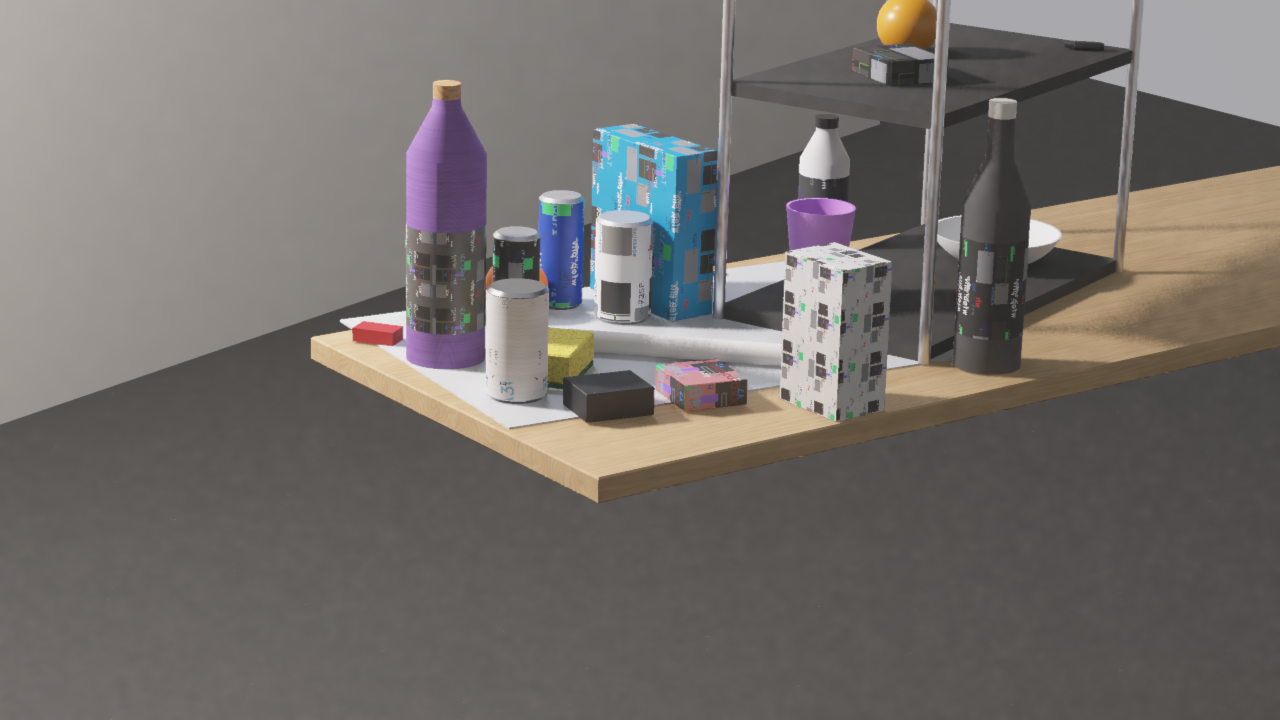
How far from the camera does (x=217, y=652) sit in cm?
463.8

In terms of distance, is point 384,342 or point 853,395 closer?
point 853,395

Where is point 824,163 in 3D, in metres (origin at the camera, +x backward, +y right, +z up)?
(-3.609, 0.230, 0.245)

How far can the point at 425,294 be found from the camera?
10.379ft

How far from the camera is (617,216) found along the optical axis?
335.5 centimetres

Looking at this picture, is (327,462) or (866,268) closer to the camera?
(866,268)

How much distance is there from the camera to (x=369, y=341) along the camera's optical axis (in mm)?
3269

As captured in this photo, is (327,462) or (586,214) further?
(586,214)

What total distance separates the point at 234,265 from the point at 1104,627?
221.5 centimetres

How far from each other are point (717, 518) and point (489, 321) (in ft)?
7.414

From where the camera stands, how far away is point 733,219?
734.1 cm

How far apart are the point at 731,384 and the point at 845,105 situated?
0.371 metres

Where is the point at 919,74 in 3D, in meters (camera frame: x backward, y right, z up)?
(-3.323, 0.321, 0.327)

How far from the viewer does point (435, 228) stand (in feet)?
10.293

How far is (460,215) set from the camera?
313.6 centimetres

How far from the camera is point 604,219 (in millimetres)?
3340

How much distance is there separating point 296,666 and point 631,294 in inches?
57.65
